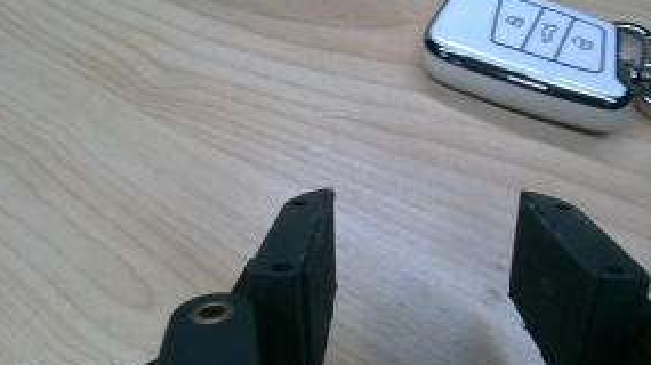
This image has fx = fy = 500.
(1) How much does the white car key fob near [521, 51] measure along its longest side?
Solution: It's about 0.062 metres long.
